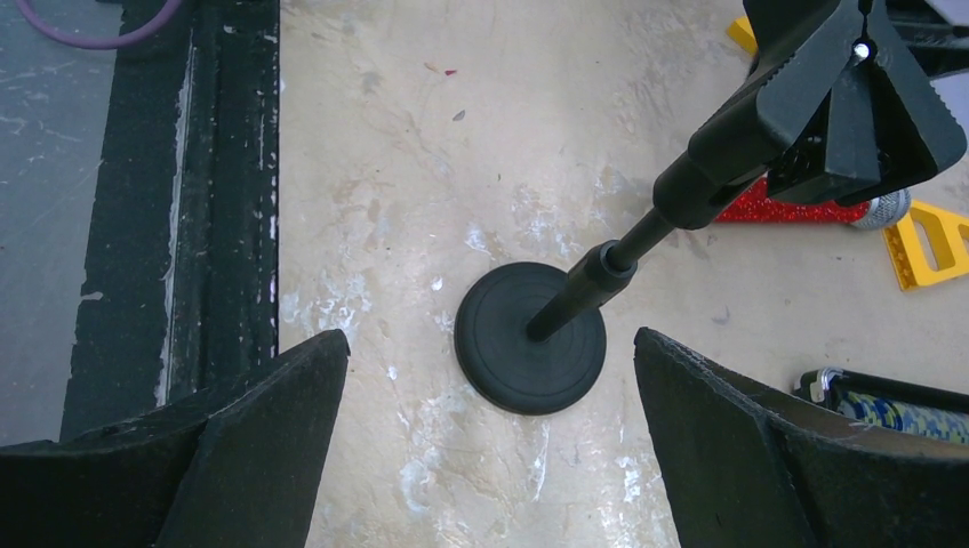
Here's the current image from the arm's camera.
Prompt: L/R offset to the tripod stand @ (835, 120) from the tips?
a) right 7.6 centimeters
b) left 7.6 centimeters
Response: a) right 7.6 centimeters

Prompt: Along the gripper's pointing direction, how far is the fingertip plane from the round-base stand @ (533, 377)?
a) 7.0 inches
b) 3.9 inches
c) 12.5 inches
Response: b) 3.9 inches

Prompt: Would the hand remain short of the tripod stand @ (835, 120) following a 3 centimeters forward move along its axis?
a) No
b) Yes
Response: a) No

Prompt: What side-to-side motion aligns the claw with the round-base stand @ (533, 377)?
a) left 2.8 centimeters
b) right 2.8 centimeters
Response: b) right 2.8 centimeters

